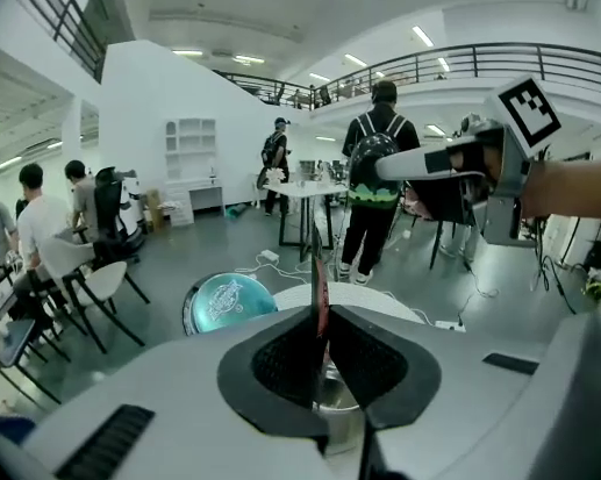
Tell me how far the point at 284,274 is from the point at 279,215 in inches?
78.73

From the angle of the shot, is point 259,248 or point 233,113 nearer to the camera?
point 259,248

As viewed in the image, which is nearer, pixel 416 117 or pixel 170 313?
pixel 170 313

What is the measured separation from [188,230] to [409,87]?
5.531 m

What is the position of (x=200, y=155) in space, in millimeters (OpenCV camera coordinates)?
(-2105, -1687, 3181)

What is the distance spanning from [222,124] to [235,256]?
9.748 feet

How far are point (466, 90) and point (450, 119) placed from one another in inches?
59.71

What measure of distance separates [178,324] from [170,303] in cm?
30.8

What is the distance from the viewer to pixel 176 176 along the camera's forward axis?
307.7 cm

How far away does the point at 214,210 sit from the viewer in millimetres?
4029

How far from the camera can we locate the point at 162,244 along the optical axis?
250.5cm

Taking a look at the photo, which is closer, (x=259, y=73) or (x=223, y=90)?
(x=223, y=90)

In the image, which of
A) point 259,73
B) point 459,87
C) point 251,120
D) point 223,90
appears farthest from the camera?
point 259,73

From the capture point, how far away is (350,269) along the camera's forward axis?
1.846m

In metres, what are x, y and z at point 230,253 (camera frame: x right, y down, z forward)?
(-0.917, 0.192, 2.283)

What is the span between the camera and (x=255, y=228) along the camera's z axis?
3.035 metres

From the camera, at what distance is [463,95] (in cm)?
186.8

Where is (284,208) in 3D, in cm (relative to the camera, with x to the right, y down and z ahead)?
(-20.4, -38.3, 213.5)

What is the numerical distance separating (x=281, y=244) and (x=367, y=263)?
119.6 cm

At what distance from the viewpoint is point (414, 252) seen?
210.8 centimetres

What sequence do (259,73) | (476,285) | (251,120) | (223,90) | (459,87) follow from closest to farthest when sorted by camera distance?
(476,285) → (459,87) → (223,90) → (251,120) → (259,73)

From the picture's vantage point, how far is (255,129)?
372.9 cm

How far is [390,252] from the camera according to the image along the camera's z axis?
85.68 inches
